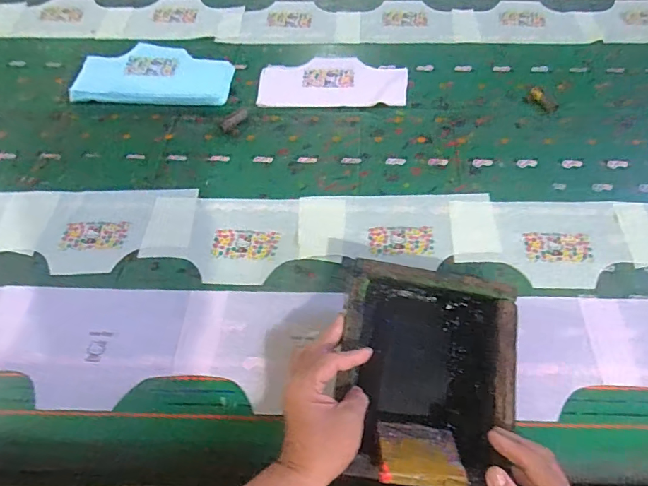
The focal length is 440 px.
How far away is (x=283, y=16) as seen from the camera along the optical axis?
1.040 meters

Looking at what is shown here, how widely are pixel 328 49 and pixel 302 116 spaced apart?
8.48 inches

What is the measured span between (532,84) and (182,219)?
2.310 ft

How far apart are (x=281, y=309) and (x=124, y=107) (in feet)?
1.834

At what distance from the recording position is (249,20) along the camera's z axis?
1.038 metres

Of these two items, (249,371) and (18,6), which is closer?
(249,371)

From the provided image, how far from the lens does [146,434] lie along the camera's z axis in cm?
62.5

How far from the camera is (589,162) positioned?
735 mm

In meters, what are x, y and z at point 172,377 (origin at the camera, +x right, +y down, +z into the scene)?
(-0.202, 0.181, 0.607)

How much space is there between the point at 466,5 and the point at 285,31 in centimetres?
43.4

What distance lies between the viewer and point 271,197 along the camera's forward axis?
0.752 meters

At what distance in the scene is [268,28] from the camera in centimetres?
101.7

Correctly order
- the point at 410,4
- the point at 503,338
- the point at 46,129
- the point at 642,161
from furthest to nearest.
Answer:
the point at 410,4
the point at 46,129
the point at 642,161
the point at 503,338

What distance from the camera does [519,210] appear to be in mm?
692

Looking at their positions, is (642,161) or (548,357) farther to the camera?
(642,161)

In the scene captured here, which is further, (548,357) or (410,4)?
(410,4)

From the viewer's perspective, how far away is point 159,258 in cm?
69.9

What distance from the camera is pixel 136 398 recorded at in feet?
1.929

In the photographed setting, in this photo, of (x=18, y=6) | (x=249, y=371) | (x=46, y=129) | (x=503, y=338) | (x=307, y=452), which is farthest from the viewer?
(x=18, y=6)

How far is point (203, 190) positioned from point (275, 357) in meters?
0.330

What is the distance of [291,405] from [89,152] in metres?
0.652

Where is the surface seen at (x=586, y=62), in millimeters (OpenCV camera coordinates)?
(544, -375, 872)

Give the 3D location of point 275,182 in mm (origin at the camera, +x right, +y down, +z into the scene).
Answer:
(-82, -104, 768)
